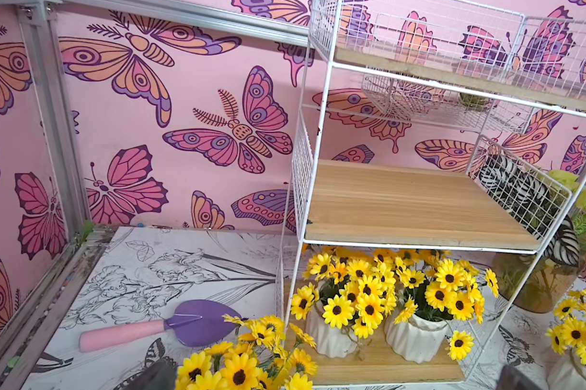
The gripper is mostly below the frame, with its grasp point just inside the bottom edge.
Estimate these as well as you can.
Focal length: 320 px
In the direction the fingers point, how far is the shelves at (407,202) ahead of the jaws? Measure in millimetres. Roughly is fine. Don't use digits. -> three hundred fifteen millimetres
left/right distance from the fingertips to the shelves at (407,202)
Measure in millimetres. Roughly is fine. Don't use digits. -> ninety-seven millimetres right
